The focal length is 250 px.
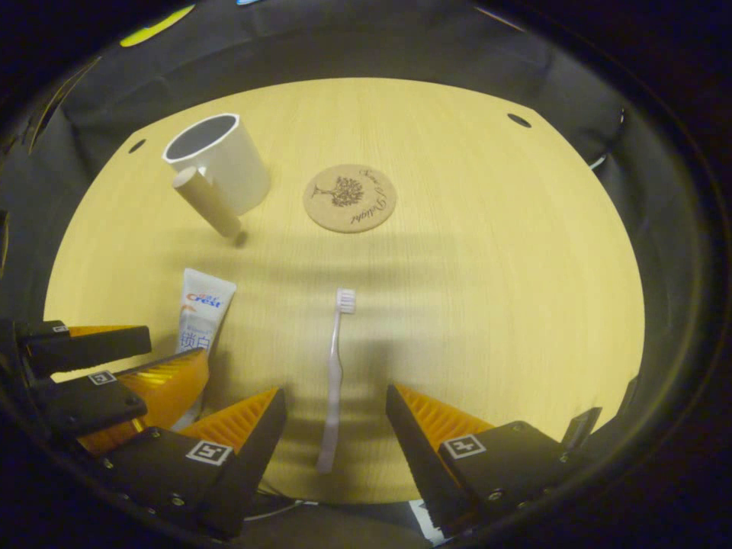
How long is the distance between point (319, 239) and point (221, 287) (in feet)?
0.338

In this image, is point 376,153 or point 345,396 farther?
point 376,153

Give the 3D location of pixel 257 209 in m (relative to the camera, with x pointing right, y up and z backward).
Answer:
(-0.114, 0.081, -0.234)

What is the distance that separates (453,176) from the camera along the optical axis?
0.838ft

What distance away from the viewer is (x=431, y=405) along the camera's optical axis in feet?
0.383

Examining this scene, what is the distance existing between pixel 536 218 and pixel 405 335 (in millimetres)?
227

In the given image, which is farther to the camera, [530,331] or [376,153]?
[376,153]

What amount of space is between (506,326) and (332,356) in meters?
0.160

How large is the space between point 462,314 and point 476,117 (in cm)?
37.5

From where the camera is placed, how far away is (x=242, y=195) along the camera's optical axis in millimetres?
207

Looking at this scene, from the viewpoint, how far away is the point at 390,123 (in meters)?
0.290

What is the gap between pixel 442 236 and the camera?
0.227m

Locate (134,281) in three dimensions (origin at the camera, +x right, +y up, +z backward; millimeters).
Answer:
(-282, -8, -200)

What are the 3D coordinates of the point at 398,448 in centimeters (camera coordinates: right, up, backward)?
(3.5, -16.7, -15.8)

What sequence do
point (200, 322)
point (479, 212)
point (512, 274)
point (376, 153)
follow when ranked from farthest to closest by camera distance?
point (376, 153), point (479, 212), point (512, 274), point (200, 322)

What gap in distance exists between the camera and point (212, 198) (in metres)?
0.141

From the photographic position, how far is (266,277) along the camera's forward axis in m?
0.208

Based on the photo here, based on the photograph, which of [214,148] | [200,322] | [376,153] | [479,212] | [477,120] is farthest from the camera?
[477,120]

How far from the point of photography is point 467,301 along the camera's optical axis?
8.07 inches

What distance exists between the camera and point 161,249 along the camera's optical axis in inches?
8.52

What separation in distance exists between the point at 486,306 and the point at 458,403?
3.97 inches

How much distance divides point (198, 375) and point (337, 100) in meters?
0.467
